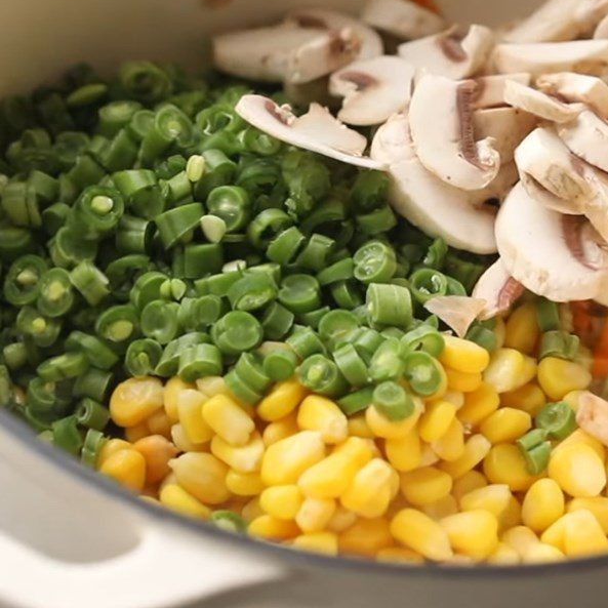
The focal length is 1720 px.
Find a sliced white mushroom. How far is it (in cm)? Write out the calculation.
Pixel: (307, 130)
Opposite edges: (237, 103), (383, 165)
Size in the image = sqrt((383 - 237)**2 + (165 - 103)**2) = 159 px
Physical size ~ 3.1 cm
Depth = focal length * physical size / size in the image = 1720 * 3.1 / 159 = 33.5 cm
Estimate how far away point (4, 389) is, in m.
0.32
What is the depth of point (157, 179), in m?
0.34
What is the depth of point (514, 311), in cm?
33.0
